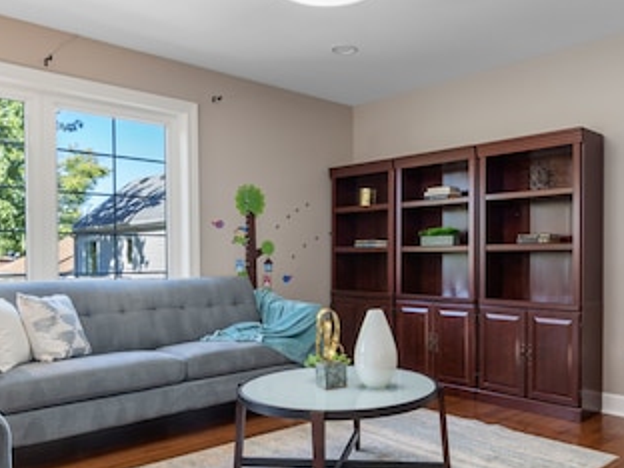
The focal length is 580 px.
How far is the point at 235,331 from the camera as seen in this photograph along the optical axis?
13.5 feet

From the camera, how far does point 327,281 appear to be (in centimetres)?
564

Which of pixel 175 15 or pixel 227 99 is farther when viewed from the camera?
pixel 227 99

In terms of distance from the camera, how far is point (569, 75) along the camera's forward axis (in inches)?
161

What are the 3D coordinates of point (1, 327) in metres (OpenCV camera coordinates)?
(-1.61, 0.50, 3.26)

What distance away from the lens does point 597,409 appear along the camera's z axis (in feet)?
12.1

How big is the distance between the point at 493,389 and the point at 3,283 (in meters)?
3.23

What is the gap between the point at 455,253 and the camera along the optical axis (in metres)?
4.77

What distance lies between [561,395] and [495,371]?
0.53 m

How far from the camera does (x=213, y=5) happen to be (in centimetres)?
366

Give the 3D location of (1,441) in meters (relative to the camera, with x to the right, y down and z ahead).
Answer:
(-0.77, 0.53, 1.54)

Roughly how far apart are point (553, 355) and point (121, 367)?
2.68 m

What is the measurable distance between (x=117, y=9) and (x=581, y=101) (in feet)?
10.2

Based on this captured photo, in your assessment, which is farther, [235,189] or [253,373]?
[235,189]

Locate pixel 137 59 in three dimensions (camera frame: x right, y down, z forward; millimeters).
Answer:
(-1236, -1251, 4510)

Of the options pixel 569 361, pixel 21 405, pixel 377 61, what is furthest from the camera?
pixel 377 61

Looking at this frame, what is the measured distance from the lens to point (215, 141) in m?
4.89

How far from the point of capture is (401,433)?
3303mm

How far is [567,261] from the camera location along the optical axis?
4.04 meters

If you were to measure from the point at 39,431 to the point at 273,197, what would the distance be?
2755 millimetres

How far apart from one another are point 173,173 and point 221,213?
1.56ft

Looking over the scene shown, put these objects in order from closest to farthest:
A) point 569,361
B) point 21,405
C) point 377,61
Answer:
point 21,405 → point 569,361 → point 377,61

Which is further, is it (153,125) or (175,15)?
(153,125)
